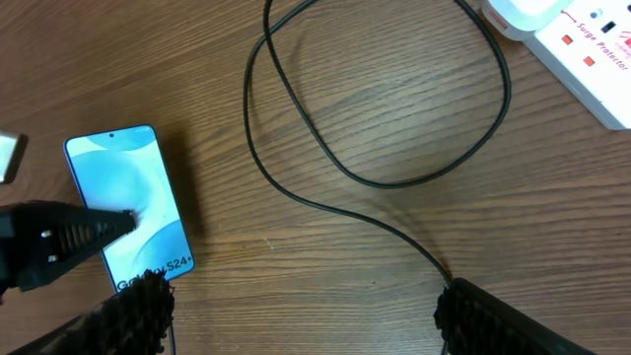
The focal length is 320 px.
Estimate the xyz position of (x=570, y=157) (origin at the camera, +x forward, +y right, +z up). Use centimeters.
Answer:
(26.5, 21.6, 1.6)

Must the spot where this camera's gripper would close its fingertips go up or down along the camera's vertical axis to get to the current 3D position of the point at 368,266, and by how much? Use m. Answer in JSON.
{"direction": "down", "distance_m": 0.057}

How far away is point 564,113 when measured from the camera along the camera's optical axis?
263 millimetres

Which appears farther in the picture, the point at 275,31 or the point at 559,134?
the point at 275,31

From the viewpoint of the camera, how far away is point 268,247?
352 millimetres

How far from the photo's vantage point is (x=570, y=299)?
0.27m

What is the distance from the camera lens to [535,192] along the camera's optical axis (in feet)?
0.90

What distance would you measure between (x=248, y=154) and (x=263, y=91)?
6.9 cm

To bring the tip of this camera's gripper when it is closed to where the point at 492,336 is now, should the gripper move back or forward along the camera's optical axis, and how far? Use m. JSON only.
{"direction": "back", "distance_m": 0.021}

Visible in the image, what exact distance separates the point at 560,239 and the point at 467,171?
0.311 feet

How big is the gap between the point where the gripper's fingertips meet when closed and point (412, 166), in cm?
23.1

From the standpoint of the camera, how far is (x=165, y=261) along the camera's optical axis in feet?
1.04

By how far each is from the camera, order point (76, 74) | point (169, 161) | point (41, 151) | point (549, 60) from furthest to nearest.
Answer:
point (41, 151) > point (76, 74) > point (169, 161) > point (549, 60)

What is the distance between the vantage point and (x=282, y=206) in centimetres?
34.3

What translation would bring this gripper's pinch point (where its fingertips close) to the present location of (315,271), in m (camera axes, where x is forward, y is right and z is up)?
(0.244, 0.004, -0.066)

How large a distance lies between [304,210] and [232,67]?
17.3cm

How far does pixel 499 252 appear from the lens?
11.29 inches

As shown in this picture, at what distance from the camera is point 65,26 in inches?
16.08

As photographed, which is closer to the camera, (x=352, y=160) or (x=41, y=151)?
(x=352, y=160)

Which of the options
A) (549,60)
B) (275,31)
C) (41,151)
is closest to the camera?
(549,60)

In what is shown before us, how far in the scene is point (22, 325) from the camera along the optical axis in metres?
0.48

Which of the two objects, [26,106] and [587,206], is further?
[26,106]

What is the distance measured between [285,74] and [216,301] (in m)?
0.27

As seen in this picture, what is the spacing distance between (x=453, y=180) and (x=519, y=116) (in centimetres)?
7.6

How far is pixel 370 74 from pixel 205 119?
18.8 cm

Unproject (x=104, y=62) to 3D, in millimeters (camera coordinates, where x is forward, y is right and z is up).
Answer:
(396, -260, 142)

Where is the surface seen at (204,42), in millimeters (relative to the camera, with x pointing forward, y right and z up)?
(353, -120, 148)
